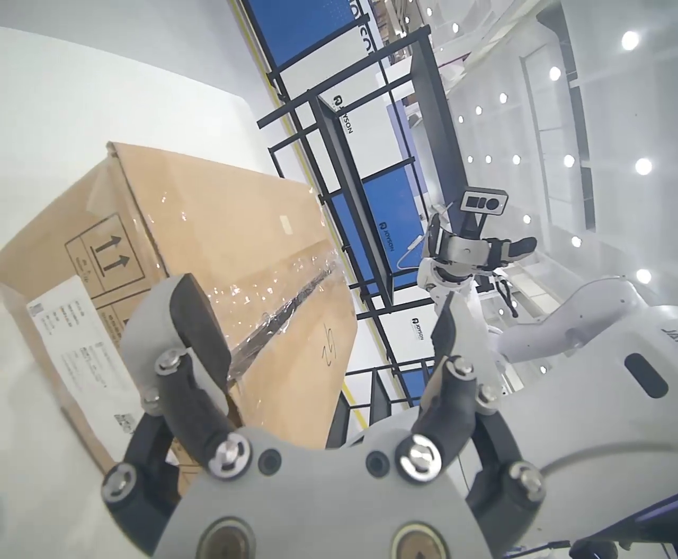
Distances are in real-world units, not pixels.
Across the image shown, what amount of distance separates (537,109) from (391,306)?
5899 mm

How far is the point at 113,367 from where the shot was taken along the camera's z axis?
144 millimetres

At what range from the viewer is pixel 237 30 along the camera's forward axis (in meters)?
2.104

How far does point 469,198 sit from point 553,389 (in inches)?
12.54

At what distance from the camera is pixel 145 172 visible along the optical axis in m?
0.118

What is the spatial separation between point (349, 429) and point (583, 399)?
1.812 metres

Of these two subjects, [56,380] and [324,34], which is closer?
[56,380]

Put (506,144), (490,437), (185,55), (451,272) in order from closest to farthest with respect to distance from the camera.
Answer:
(490,437), (451,272), (185,55), (506,144)

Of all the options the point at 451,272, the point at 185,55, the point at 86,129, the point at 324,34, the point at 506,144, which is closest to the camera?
the point at 86,129

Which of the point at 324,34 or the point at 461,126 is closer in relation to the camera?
the point at 324,34

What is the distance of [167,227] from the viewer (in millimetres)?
124

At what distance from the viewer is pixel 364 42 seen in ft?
7.633

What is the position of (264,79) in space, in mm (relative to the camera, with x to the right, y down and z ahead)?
(-586, -2008, 2409)

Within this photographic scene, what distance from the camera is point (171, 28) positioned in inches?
52.10

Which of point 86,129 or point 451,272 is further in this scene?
point 451,272

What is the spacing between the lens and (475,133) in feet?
17.830

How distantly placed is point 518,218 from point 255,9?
5856 mm

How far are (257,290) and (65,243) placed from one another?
11.1 centimetres

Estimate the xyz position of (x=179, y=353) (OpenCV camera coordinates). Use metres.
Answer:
(-0.045, 0.022, 0.078)

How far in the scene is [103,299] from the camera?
0.422 ft

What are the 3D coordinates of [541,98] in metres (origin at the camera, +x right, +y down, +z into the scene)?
(3.828, -3.261, 4.105)

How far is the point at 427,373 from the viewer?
154.6 centimetres

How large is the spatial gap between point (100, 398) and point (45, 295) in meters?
0.073
